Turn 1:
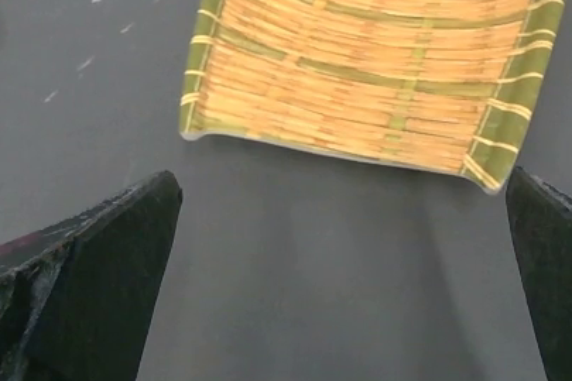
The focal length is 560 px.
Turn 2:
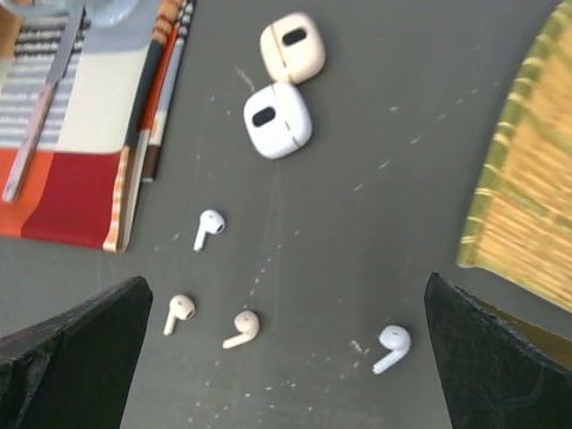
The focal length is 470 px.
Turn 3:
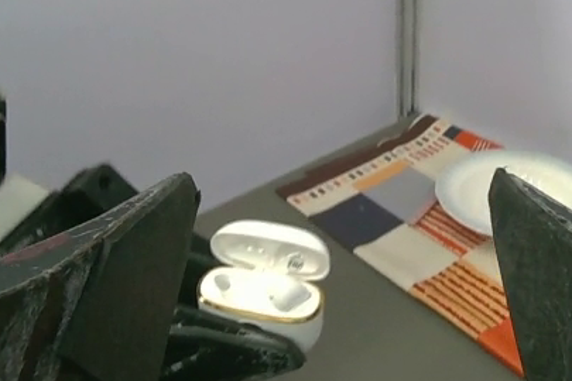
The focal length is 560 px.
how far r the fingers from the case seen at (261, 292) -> roughly 105 mm
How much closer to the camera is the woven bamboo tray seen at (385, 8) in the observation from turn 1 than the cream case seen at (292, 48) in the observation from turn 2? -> 63 mm
